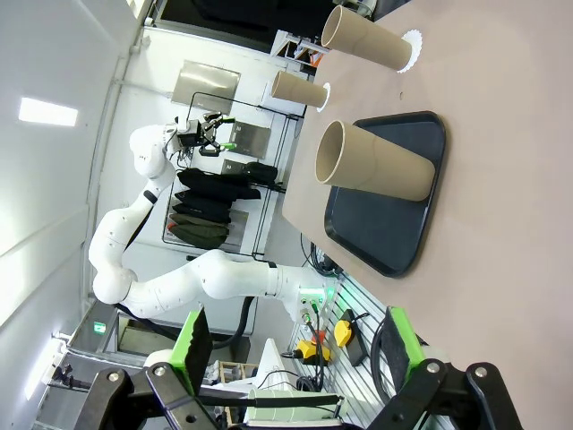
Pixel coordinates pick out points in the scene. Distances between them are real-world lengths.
Q: distance between pixel (479, 79) and pixel (327, 347)? A rough figure will do.
I'd say 80 cm.
How far does the camera sit from pixel (231, 49)? A rough figure will do.
Estimated at 397 cm.
How far away does pixel (327, 347) sit from the point where this was shot? A rough figure will do.
Roughly 91 cm.
Taking pixel (479, 79) as the reference, how far behind it is pixel (106, 85) in depth? A rough figure will do.
It's 311 cm farther away.
What's the range from the camera to pixel (240, 36)? A rough figure will do.
It's 404 cm away.
Is it more than 70 cm from the camera to pixel (521, 58)? Reply YES or NO.
NO
Pixel (310, 325): more than 200 cm from the lens or not? Reply YES or NO.
NO
Could you tell me how far apart pixel (310, 325) and pixel (521, 58) really are? A rough figure will do.
Approximately 85 cm.
